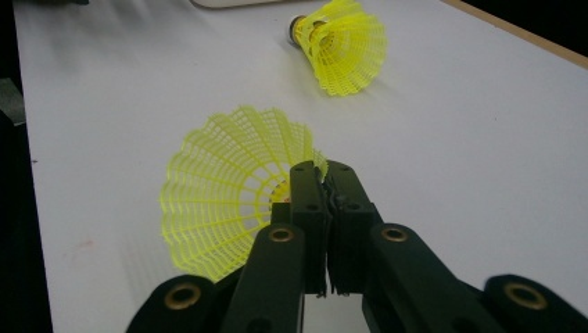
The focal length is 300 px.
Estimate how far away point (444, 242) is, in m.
0.170
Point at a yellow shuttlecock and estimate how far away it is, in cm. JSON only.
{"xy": [340, 35], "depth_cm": 26.8}
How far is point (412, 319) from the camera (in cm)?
5.1
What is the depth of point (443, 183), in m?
0.200
